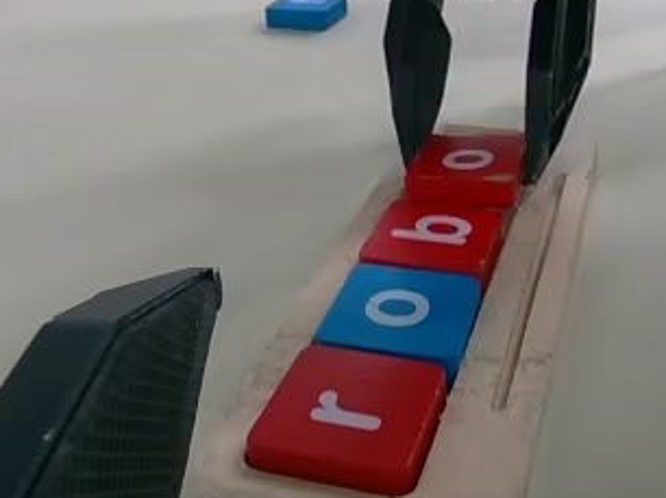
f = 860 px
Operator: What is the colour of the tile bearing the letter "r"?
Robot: Red
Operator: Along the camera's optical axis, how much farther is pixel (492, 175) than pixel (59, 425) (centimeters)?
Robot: 17.2 cm
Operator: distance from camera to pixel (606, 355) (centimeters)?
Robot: 19.3 cm
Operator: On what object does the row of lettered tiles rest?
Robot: A pale wooden tray
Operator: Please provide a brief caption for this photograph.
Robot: Robot gripper placing lettered tiles in a row
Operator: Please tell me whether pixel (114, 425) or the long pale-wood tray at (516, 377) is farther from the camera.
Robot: the long pale-wood tray at (516, 377)
